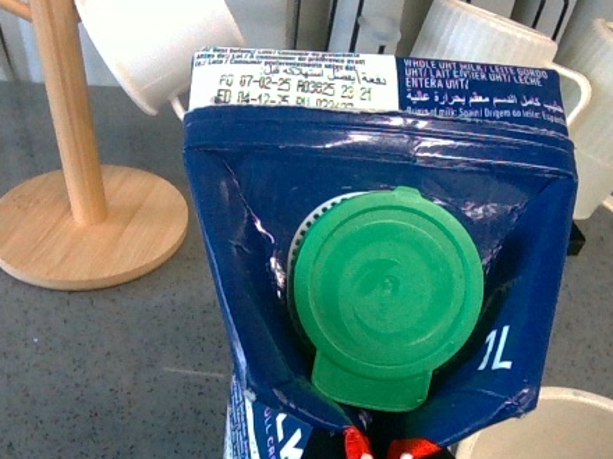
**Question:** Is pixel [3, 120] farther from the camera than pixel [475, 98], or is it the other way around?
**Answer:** pixel [3, 120]

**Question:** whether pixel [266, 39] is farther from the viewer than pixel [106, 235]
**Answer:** yes

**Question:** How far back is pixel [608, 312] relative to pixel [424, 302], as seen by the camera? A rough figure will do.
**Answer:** 292 millimetres

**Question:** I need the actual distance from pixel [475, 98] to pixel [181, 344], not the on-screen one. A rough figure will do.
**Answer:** 251 millimetres

